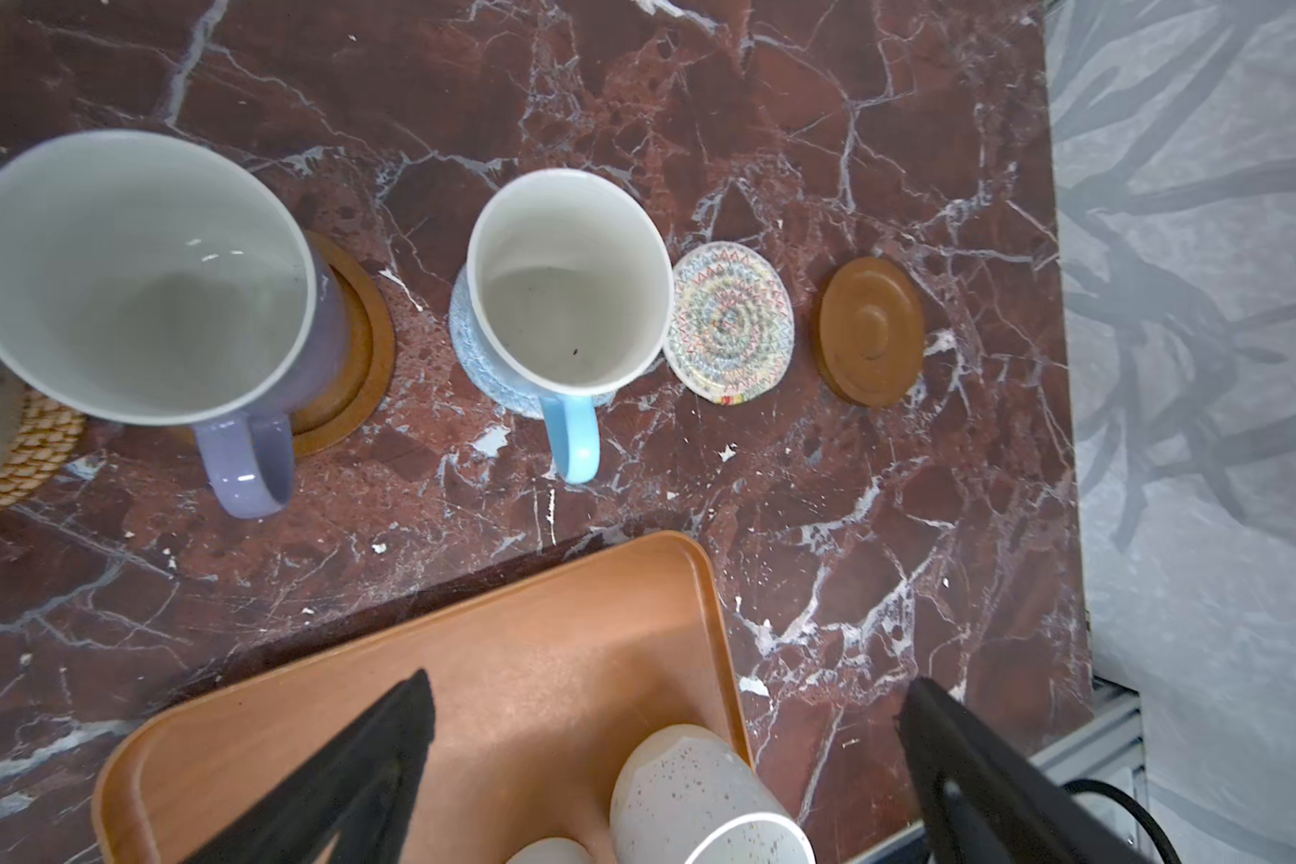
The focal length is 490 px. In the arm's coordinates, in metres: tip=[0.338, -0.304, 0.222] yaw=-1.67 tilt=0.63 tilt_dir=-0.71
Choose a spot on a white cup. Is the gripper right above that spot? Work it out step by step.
White cup: pixel (693, 808)
Spot straight below the gripper: (521, 536)
Error right in the picture ≈ 0.074 m
Error up in the picture ≈ -0.118 m
Picture right, in the arm's axes = (cos(yaw), sin(yaw)) = (cos(-1.67), sin(-1.67)) = (-0.099, -0.995)
Picture up, in the arm's axes = (-sin(yaw), cos(yaw)) = (0.995, -0.099)
Move = error right * picture right + error up * picture up = 0.074 * (-0.099, -0.995) + (-0.118) * (0.995, -0.099) = (-0.125, -0.062) m
New position = tip + move = (0.338, -0.304) + (-0.125, -0.062) = (0.213, -0.366) m
Distance to move = sqrt((-0.125)^2 + (-0.062)^2) = 0.140 m
Lined up (within 0.02 m)? 0.140 >= 0.02, so no
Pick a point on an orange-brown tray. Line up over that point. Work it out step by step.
Orange-brown tray: pixel (583, 658)
Spot straight below the gripper: (521, 536)
Error right in the picture ≈ 0.037 m
Error up in the picture ≈ -0.072 m
Picture right, in the arm's axes = (cos(yaw), sin(yaw)) = (cos(-1.67), sin(-1.67)) = (-0.099, -0.995)
Picture up, in the arm's axes = (-sin(yaw), cos(yaw)) = (0.995, -0.099)
Move = error right * picture right + error up * picture up = 0.037 * (-0.099, -0.995) + (-0.072) * (0.995, -0.099) = (-0.075, -0.030) m
New position = tip + move = (0.338, -0.304) + (-0.075, -0.030) = (0.263, -0.334) m
Distance to move = sqrt((-0.075)^2 + (-0.030)^2) = 0.081 m
Lined up already (within 0.02 m)? 0.081 >= 0.02, so no
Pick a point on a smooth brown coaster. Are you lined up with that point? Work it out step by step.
Smooth brown coaster: pixel (871, 328)
Spot straight below the gripper: (521, 536)
Error right in the picture ≈ 0.264 m
Error up in the picture ≈ 0.138 m
Picture right, in the arm's axes = (cos(yaw), sin(yaw)) = (cos(-1.67), sin(-1.67)) = (-0.099, -0.995)
Picture up, in the arm's axes = (-sin(yaw), cos(yaw)) = (0.995, -0.099)
Move = error right * picture right + error up * picture up = 0.264 * (-0.099, -0.995) + 0.138 * (0.995, -0.099) = (0.111, -0.276) m
New position = tip + move = (0.338, -0.304) + (0.111, -0.276) = (0.449, -0.580) m
Distance to move = sqrt(0.111^2 + (-0.276)^2) = 0.297 m
Lined up (within 0.02 m)? 0.297 >= 0.02, so no
